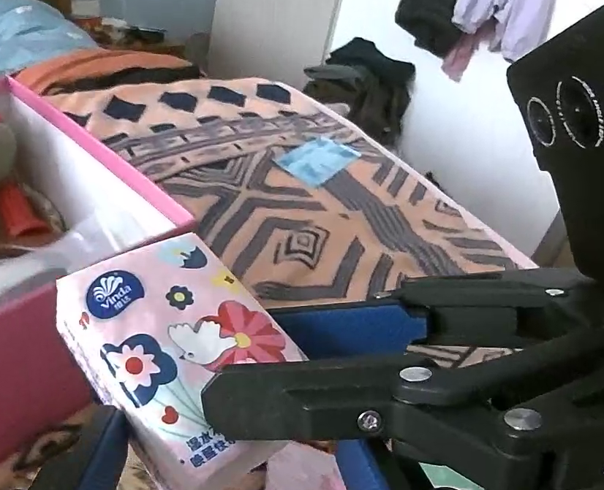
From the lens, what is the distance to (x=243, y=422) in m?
0.10

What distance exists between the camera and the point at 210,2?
2262mm

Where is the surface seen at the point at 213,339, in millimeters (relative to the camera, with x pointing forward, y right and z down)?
(122, -25, 26)

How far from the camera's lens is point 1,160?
0.829 ft

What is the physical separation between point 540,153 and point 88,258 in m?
0.22

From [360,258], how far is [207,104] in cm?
33.4

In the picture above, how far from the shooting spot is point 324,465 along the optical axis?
20.9 centimetres

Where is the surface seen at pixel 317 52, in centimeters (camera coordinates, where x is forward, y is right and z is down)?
(190.8, 9.3, -87.1)

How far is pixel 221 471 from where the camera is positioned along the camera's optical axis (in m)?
0.10

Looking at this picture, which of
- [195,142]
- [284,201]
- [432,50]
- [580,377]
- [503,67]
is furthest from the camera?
[432,50]

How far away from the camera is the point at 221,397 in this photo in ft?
0.33

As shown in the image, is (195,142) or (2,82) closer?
(2,82)

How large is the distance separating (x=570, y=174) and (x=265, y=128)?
0.46 meters

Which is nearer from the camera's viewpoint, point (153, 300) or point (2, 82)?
point (153, 300)

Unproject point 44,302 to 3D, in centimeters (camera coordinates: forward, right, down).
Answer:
(14.4, -9.3, 1.9)

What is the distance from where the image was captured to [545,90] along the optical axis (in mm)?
125

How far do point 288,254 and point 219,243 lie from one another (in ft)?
0.19

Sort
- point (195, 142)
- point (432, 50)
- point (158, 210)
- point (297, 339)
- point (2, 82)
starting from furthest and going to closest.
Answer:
point (432, 50) → point (195, 142) → point (2, 82) → point (158, 210) → point (297, 339)

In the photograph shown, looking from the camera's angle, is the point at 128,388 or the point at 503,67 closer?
the point at 128,388

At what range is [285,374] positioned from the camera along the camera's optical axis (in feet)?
0.32

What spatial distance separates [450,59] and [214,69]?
1.45 m

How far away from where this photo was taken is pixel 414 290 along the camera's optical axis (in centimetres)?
15.4

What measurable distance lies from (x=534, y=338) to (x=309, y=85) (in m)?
1.66
